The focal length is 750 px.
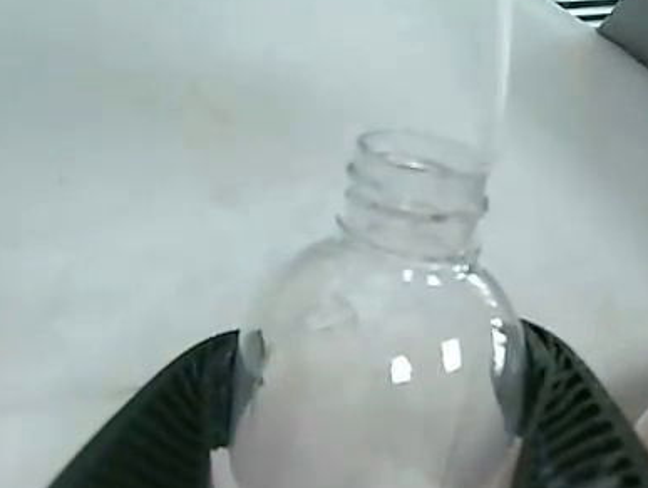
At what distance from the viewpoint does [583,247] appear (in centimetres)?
34.5

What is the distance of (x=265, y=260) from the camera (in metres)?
0.306

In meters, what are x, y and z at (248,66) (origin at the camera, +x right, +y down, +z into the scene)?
(-0.041, -0.097, 0.415)

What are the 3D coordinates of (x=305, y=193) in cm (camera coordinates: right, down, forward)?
(-0.8, -2.3, 34.1)

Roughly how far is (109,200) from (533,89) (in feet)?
0.868

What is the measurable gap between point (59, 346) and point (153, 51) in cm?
20.2

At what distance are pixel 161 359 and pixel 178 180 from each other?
9.9 centimetres

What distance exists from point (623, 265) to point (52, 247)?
0.799ft

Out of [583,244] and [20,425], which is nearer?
[20,425]

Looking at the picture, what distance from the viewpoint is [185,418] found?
10.8 cm

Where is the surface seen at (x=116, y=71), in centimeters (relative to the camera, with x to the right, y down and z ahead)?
(-10.3, -8.7, 38.8)

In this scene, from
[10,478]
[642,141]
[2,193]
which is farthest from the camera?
[642,141]

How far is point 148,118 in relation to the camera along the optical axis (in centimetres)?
36.3

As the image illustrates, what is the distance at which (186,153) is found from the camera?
1.142ft

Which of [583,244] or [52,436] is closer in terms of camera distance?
[52,436]

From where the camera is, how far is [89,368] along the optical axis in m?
0.255

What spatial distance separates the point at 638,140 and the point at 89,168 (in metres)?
0.300

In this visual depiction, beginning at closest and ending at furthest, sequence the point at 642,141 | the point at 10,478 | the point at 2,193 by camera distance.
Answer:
the point at 10,478 → the point at 2,193 → the point at 642,141

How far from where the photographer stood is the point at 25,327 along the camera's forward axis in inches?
10.35

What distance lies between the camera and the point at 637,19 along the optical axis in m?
0.490

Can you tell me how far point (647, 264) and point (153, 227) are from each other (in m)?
0.222

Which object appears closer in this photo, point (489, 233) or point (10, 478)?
point (10, 478)

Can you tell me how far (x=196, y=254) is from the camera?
30.3 cm
